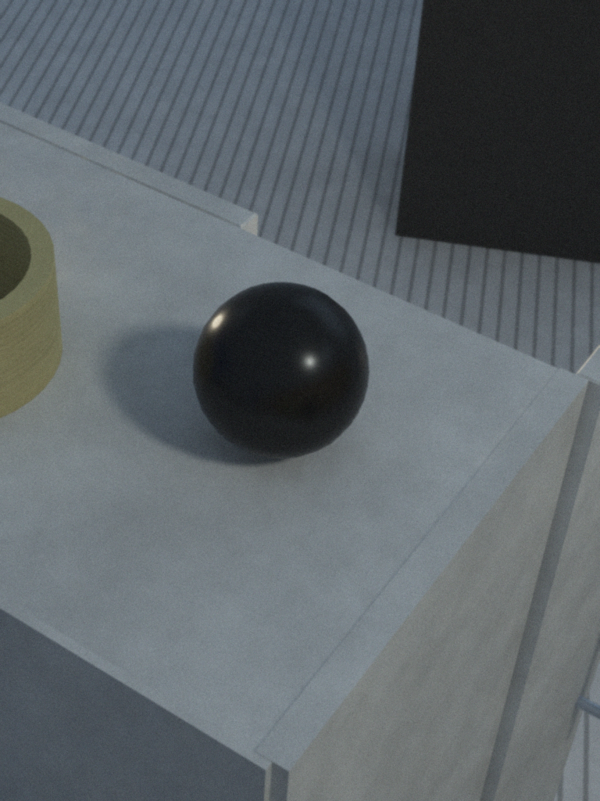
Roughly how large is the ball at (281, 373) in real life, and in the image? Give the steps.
Real span ≈ 6.5 cm
Endpoints: (281, 282), (281, 458)
Span in pixels = 458 - 282 = 176 px
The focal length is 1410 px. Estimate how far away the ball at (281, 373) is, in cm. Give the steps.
Distance from the camera = focal length * real span / span in pixels = 1410 * 6.5 / 176 = 52.1 cm
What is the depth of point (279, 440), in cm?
51.1
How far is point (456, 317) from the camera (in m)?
2.655
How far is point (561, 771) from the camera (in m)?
1.031
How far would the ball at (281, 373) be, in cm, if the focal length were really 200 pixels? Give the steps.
Distance from the camera = focal length * real span / span in pixels = 200 * 6.5 / 176 = 7.4 cm
